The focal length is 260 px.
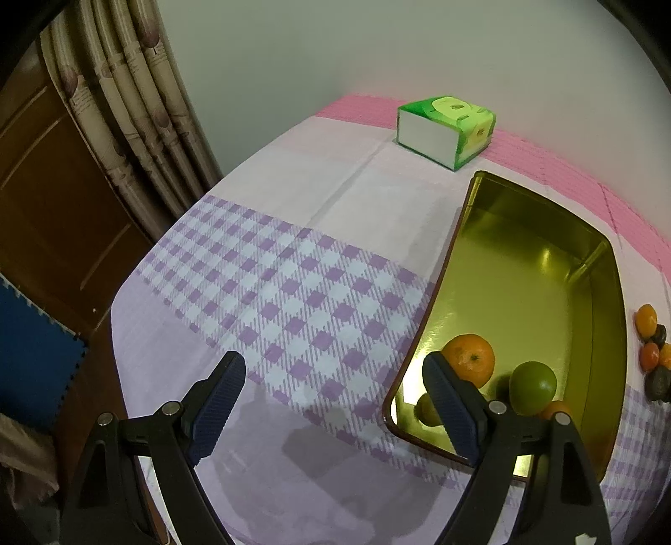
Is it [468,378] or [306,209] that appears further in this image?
[306,209]

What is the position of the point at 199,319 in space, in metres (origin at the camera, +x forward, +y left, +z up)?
(0.203, 0.117, -0.030)

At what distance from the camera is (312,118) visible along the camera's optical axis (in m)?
0.400

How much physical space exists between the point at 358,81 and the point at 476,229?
44.0 centimetres

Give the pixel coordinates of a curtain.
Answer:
(125,105)

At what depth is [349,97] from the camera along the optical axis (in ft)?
1.496

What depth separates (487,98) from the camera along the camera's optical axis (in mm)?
315

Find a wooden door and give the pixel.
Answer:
[45, 188]

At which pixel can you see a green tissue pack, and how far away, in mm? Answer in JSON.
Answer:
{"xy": [446, 131], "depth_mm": 247}

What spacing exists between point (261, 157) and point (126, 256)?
1029 mm

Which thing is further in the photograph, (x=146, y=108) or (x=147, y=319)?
(x=146, y=108)

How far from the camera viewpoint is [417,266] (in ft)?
0.684

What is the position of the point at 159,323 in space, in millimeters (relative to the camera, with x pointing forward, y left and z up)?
(204, 166, -37)

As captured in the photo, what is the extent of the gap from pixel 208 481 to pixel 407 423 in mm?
149

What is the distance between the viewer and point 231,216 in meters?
0.268

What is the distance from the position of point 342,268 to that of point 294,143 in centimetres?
24.8

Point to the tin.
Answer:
[595, 293]

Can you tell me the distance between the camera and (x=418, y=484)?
4.82 inches

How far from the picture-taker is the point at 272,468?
13.7 centimetres

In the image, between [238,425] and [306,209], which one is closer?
[238,425]

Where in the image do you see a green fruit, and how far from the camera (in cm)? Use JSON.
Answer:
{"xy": [534, 386], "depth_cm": 11.6}

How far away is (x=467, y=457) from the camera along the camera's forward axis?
0.197ft
